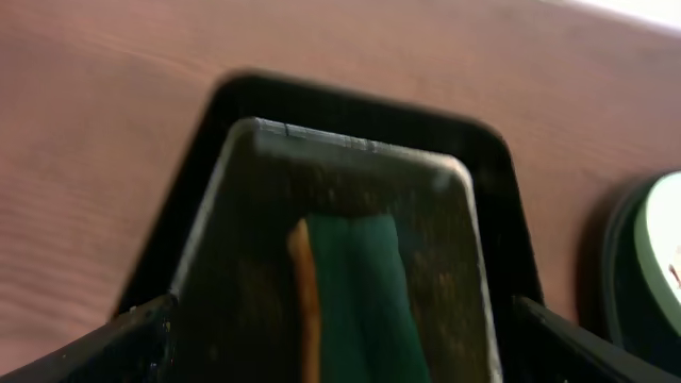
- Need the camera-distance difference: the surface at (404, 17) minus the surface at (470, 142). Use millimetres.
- 129 mm.
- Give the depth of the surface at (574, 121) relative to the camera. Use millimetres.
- 327 mm.
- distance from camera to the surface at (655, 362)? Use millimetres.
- 200 mm.
